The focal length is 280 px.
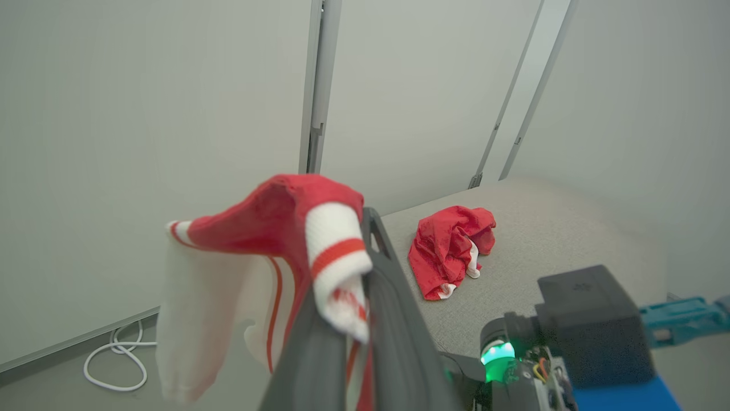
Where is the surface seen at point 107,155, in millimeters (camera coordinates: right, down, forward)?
(-440, -71, 458)

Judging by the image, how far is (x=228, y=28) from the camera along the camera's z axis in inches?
19.65

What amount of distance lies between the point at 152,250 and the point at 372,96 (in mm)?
655

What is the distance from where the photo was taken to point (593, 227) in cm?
73.6

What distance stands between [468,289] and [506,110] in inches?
47.37

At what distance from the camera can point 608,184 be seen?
3.576ft

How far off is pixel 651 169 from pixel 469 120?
0.676 metres

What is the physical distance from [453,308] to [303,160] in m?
0.513

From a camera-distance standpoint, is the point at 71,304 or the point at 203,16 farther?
the point at 71,304

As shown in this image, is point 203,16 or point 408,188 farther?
point 408,188

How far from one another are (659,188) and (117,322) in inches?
66.24

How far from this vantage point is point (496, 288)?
18.16 inches

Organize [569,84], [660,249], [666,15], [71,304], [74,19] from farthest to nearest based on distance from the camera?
[569,84], [666,15], [660,249], [71,304], [74,19]

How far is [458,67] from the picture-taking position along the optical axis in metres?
0.986

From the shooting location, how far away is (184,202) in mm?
581

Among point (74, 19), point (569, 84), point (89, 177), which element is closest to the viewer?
point (74, 19)

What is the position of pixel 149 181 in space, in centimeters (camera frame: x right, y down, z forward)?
(-41.1, -3.0, 52.0)

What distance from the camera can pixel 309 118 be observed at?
0.700 metres

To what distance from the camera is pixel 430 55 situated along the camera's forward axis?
865mm

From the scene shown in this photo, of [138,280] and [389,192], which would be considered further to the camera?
[389,192]

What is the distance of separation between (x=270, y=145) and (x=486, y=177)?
1.247 m

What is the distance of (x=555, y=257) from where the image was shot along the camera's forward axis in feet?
1.856

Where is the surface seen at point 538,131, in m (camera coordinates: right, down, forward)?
(0.806, -0.306, 1.284)
